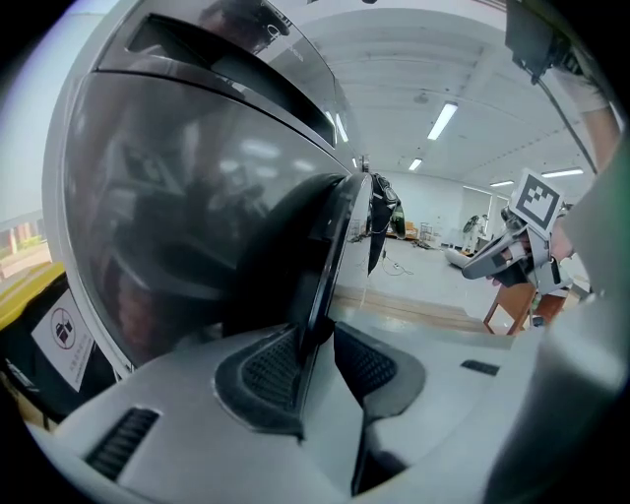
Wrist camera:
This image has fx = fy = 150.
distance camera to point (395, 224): 1.620 m.
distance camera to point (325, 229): 0.114 m.
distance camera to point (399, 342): 0.657 m.
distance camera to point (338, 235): 0.110 m.
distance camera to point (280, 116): 0.076 m.
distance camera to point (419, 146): 2.791 m.
